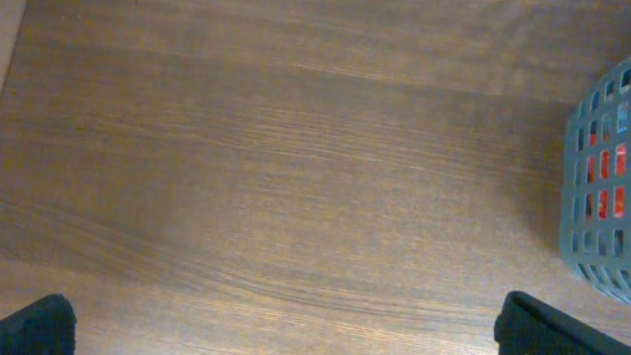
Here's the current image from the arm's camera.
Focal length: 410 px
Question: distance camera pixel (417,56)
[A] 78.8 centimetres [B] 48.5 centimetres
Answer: B

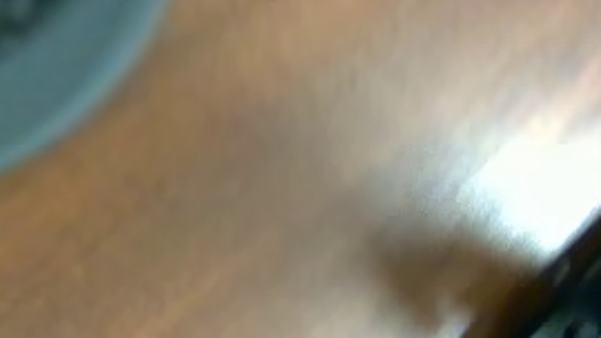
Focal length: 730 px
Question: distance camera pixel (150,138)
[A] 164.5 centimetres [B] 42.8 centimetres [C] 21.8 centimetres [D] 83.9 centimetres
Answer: B

